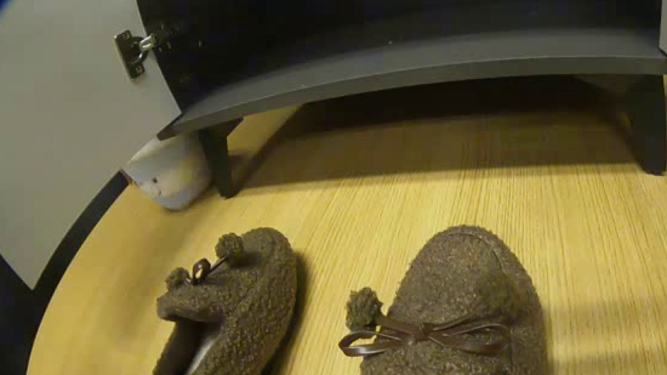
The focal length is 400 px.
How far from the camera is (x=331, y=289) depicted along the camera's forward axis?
29.9cm

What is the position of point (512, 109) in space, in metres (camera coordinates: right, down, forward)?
(0.203, -0.109, 0.413)

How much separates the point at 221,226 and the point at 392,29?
0.32 m

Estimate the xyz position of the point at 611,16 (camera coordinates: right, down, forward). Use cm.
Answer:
(25.6, -21.6, 28.6)

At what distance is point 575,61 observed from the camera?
0.22 metres

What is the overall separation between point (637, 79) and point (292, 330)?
0.36m

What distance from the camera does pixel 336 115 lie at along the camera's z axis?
0.56m

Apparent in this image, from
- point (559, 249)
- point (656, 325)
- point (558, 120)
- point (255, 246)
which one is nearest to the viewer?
point (656, 325)

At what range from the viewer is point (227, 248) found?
0.27 m

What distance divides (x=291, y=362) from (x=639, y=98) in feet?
1.19

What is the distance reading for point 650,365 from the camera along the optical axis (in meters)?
0.14

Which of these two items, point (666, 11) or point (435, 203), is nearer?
point (666, 11)

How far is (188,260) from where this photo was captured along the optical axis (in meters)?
0.41

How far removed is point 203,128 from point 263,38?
227 mm

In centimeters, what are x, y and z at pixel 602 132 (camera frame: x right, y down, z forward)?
(26.8, -7.3, 32.3)

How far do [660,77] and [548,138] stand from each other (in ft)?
0.47

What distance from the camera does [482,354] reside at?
142mm

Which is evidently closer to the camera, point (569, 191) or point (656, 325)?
point (656, 325)

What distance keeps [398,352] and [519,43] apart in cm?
27.5

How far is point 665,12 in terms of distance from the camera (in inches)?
6.58

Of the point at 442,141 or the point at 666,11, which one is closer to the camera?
the point at 666,11

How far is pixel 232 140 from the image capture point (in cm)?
64.0

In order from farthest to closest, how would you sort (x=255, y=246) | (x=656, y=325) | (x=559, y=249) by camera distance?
(x=255, y=246), (x=559, y=249), (x=656, y=325)
